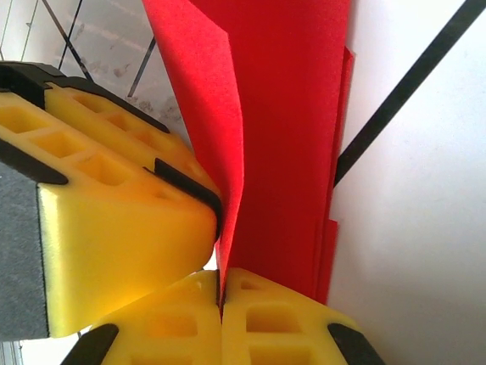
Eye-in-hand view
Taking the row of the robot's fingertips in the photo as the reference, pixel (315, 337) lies below it.
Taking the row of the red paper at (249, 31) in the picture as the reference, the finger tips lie below it.
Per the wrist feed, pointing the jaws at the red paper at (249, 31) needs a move up.
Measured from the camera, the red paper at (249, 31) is 95 millimeters away.
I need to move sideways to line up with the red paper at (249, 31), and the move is 8 millimeters right.
